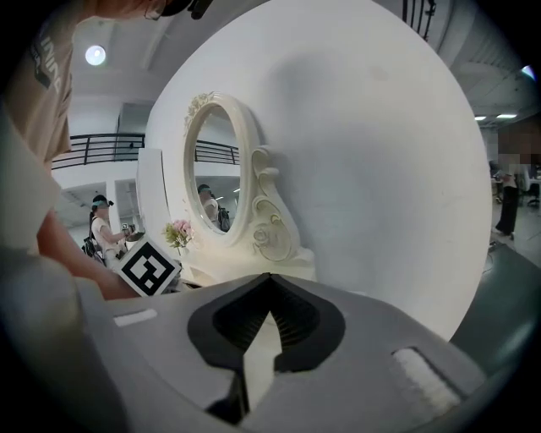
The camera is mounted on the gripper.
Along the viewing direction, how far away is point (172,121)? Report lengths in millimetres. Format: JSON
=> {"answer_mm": 779}
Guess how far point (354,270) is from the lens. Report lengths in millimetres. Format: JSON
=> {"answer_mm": 279}
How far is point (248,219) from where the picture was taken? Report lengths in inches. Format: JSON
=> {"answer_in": 15}
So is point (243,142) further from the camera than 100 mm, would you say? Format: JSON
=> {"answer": true}
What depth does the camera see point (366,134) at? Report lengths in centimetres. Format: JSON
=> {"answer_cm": 21}
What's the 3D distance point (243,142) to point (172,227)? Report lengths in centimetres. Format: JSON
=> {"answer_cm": 69}
